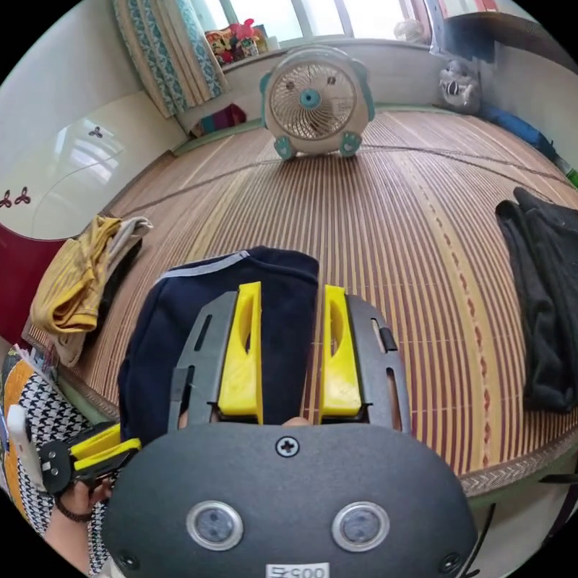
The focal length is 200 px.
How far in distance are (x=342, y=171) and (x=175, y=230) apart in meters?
0.47

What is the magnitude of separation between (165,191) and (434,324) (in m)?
1.10

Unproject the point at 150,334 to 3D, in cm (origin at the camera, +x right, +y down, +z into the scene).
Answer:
(-20.0, 6.4, 24.9)

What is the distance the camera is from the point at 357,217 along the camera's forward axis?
34.8cm

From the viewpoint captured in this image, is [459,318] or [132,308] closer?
[459,318]

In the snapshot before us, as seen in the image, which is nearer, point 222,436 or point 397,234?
point 222,436

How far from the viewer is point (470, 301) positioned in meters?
0.21

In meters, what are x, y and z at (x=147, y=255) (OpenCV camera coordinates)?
(-0.394, -0.095, 0.483)

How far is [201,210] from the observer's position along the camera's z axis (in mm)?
515

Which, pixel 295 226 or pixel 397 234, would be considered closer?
pixel 397 234

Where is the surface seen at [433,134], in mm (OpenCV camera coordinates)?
(556, -606, 525)

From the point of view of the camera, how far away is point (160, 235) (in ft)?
1.71

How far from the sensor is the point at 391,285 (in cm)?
25.8

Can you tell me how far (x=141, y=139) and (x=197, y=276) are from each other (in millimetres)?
1547

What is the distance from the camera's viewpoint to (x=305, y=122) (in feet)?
1.53

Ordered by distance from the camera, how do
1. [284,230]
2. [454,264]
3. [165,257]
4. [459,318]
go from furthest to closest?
[165,257]
[284,230]
[454,264]
[459,318]

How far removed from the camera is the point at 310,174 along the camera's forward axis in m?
0.48

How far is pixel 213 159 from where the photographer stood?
2.785 feet

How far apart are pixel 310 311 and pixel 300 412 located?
0.12 metres

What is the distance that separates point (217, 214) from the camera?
473 mm

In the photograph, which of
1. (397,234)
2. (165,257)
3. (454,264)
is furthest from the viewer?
(165,257)

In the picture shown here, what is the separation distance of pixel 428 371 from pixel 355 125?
59.6 centimetres

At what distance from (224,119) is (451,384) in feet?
6.52
